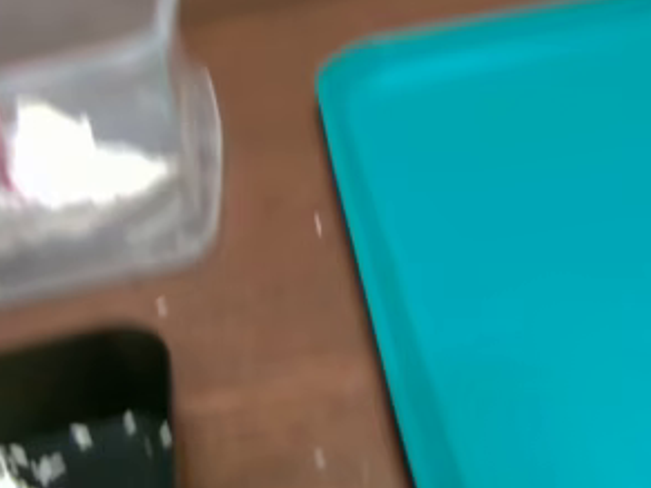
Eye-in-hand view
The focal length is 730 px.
Please compare pixel (625, 279) and pixel (32, 226) and say which is nearer to the camera.
pixel (625, 279)
I need to know if pixel (197, 172) is closer than 800 millimeters to the camera. Answer yes or no.
yes
What's farther from the viewpoint: pixel (438, 413) or pixel (371, 326)?
pixel (371, 326)
Is pixel (618, 36) less than 700 millimeters away from where the picture was taken? Answer yes or no.
yes
How far back from the lens is pixel (293, 279) in millimeters? Just the number.
321
Now find how far pixel (197, 172) is from pixel (438, 413). In millimeters, please. Just the number.
190
